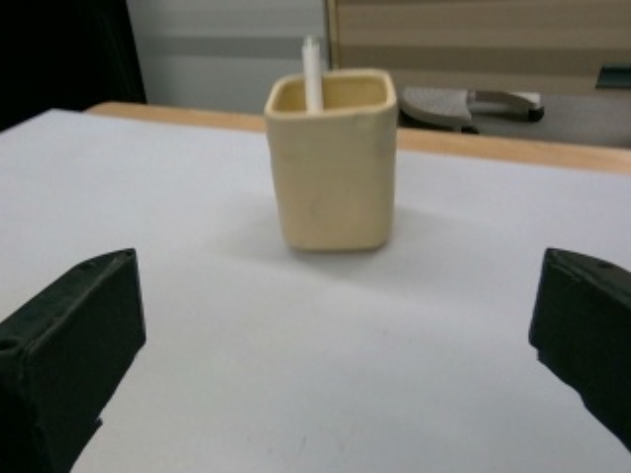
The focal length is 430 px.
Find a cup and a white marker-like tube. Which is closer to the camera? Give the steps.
Cup: pixel (332, 144), depth: about 25.9 cm
White marker-like tube: pixel (310, 46), depth: about 29.5 cm
Depths: 25.9 < 29.5
Closer: cup
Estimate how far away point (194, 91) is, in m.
1.818
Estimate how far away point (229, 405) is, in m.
0.227
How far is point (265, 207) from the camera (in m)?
0.381
